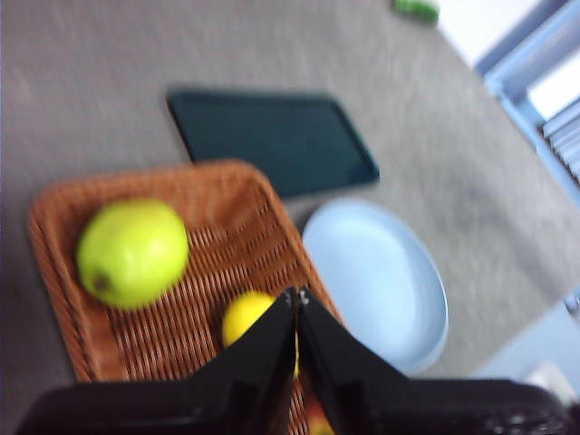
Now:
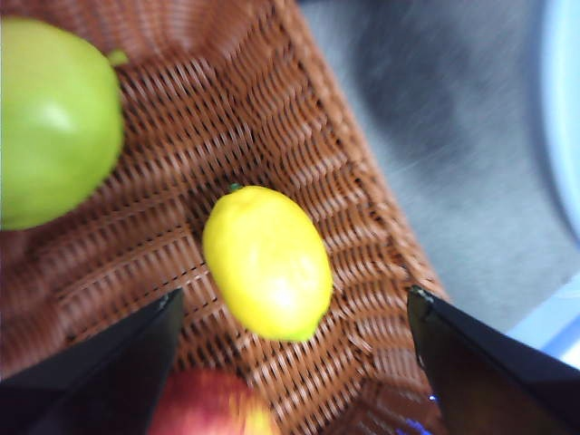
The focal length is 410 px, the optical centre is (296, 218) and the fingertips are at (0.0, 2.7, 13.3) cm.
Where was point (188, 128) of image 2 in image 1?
[212, 266]
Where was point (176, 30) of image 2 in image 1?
[209, 213]
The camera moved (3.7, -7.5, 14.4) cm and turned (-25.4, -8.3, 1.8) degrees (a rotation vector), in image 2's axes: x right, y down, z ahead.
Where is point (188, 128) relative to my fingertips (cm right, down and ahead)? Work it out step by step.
Match in image 1: (212, 266)
Lens distortion: small
Without the rotation = (212, 266) rotated by (25.4, 8.3, -1.8) degrees = (270, 81)
Parallax in x = 270 - 188 = 82 px
Pixels from centre = 270 - 296 = -26 px
Depth = (focal length * move right - pixels from centre * move ahead) / parallax = (410 * 3.7 - (-26) * 14.4) / 82 = (1517 - (-374.4)) / 82 = 1891.4 / 82 = 23.1 cm
Right of the camera = (x - centre x) * depth / focal length = (188 - 296) * 23.1 / 410 = -6.1 cm
Down from the camera = (y - centre y) * depth / focal length = (128 - 218) * 23.1 / 410 = -5.1 cm
From the fingertips = (right, down, depth) - fingertips = (-6.1, -5.1, 23.1) - (0.0, 2.7, 13.3) = (-6.1, -7.8, 9.8) cm
Is that point where the fingertips would close? no
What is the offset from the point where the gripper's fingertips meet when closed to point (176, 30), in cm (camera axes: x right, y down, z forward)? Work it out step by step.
Match in image 1: (209, 213)
Lens distortion: small
Without the rotation = (209, 213) rotated by (25.4, 8.3, -1.8) degrees = (261, 21)
Parallax in x = 261 - 176 = 85 px
Pixels from centre = 261 - 296 = -35 px
Depth = (focal length * move right - pixels from centre * move ahead) / parallax = (410 * 3.7 - (-35) * 14.4) / 85 = (1517 - (-504)) / 85 = 2021 / 85 = 23.8 cm
Right of the camera = (x - centre x) * depth / focal length = (176 - 296) * 23.8 / 410 = -7.0 cm
Down from the camera = (y - centre y) * depth / focal length = (30 - 218) * 23.8 / 410 = -10.9 cm
From the fingertips = (right, down, depth) - fingertips = (-7.0, -10.9, 23.8) - (0.0, 2.7, 13.3) = (-7.0, -13.6, 10.5) cm
Is that point where the fingertips would close? no
